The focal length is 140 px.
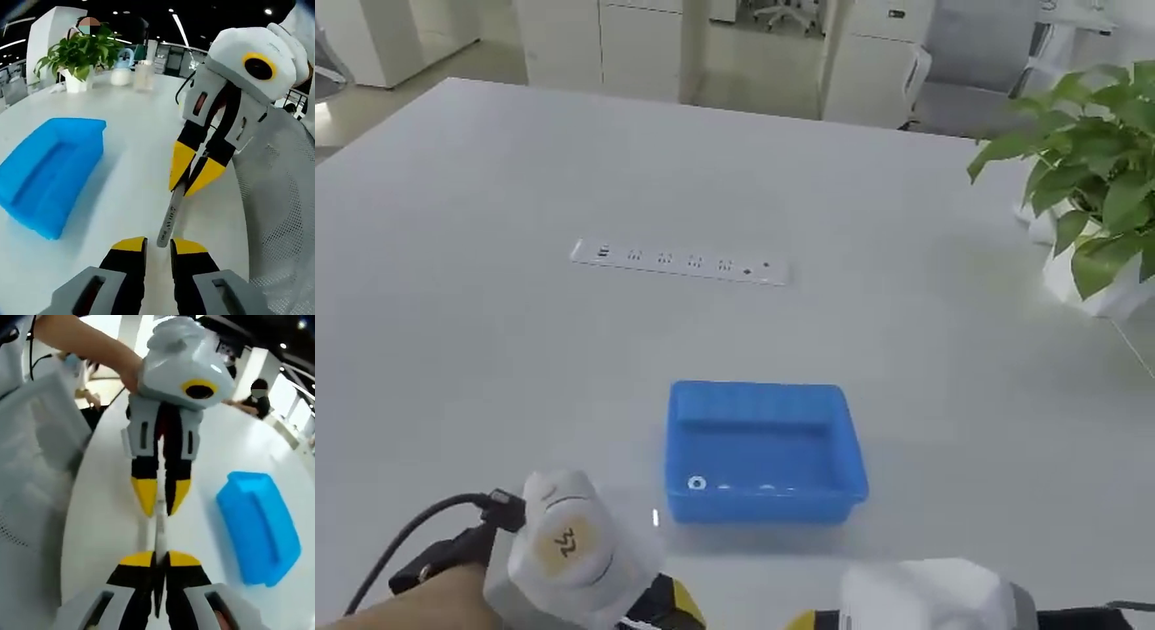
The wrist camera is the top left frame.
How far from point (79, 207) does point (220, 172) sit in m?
0.162

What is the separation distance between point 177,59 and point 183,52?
0.479 m

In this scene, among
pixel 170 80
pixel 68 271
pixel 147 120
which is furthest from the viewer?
pixel 170 80

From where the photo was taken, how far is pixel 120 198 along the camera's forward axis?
160mm

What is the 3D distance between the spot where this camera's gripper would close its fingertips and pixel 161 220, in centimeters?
3.6

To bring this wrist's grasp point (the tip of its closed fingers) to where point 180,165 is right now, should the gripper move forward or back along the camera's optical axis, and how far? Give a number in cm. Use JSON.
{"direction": "forward", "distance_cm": 2.1}

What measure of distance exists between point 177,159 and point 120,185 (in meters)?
0.088

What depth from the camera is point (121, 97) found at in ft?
1.528

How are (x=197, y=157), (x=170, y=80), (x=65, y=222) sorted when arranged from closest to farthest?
(x=65, y=222), (x=197, y=157), (x=170, y=80)

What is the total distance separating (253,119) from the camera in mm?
112

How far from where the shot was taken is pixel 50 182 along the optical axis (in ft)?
0.496

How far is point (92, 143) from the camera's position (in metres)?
0.172

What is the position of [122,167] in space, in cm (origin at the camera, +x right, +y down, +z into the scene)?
(-5.2, 1.5, 19.9)

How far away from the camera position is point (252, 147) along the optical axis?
0.244m

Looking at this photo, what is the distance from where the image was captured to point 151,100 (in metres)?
0.473

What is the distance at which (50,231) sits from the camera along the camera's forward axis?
0.088m

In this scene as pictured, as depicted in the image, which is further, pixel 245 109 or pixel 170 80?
pixel 170 80

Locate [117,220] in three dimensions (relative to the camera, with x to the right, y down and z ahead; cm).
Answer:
(-4.4, 6.9, 13.6)

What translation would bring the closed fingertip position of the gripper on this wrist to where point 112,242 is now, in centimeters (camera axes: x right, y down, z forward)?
(-5.2, 1.6, 0.6)

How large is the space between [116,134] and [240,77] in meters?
0.234

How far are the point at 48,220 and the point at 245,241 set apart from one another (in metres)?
0.226

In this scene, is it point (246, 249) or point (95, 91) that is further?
point (95, 91)

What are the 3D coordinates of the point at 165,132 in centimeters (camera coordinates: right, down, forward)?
(1.6, -5.5, 30.0)

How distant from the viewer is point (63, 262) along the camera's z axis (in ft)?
0.274

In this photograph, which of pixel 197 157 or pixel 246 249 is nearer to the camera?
pixel 246 249

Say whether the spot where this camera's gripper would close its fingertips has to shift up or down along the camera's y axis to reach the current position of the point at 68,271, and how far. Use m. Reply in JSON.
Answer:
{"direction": "down", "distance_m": 0.039}

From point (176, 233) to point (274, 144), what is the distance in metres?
0.242
